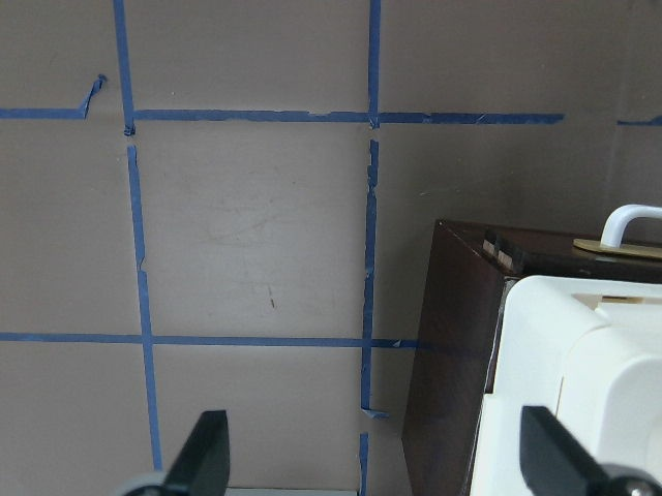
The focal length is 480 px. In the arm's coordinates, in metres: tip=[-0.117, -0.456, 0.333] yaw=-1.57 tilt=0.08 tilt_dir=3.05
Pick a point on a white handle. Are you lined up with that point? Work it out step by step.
White handle: at (624, 214)
Where the gripper would land: (350, 242)
Offset right in the picture ≈ 0.194 m
Offset up in the picture ≈ 0.042 m
Picture right, in the arm's axes = (cos(yaw), sin(yaw)) = (cos(-1.57), sin(-1.57)) = (0.001, -1.000)
Picture up, in the arm's axes = (-sin(yaw), cos(yaw)) = (1.000, 0.001)
Move = offset right * picture right + offset up * picture up = 0.194 * (0.001, -1.000) + 0.042 * (1.000, 0.001) = (0.042, -0.194) m
New position = tip + move = (-0.117, -0.456) + (0.042, -0.194) = (-0.075, -0.650) m
Length of the move = sqrt(0.042^2 + (-0.194)^2) = 0.198 m
Lined up (within 0.02 m)? 0.198 >= 0.02, so no
